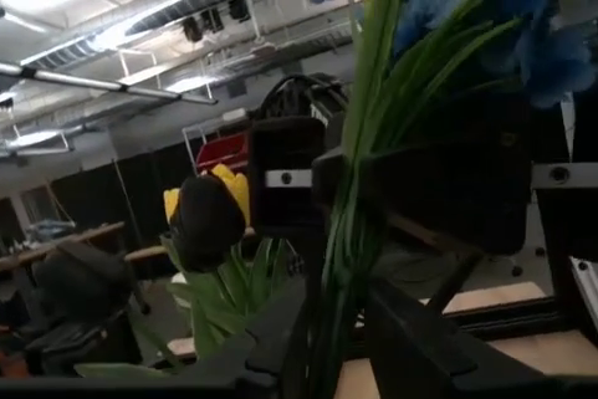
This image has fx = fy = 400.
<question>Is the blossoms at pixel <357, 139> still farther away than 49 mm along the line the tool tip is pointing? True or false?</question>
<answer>False</answer>
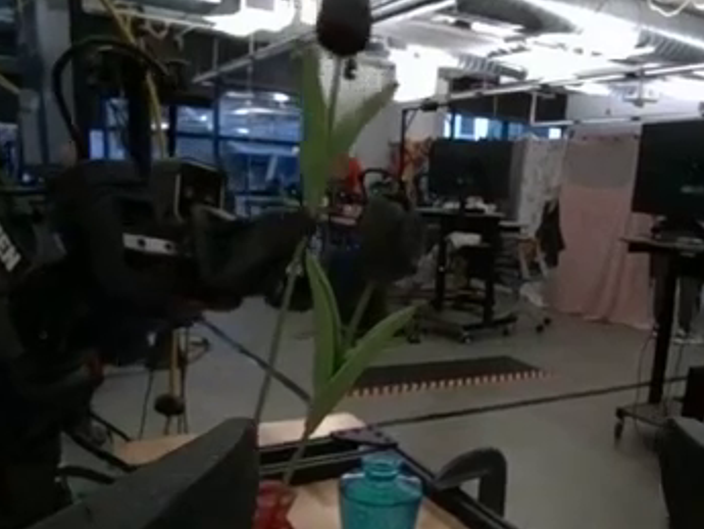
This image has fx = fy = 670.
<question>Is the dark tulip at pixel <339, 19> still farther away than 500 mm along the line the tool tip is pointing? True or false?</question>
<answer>False</answer>
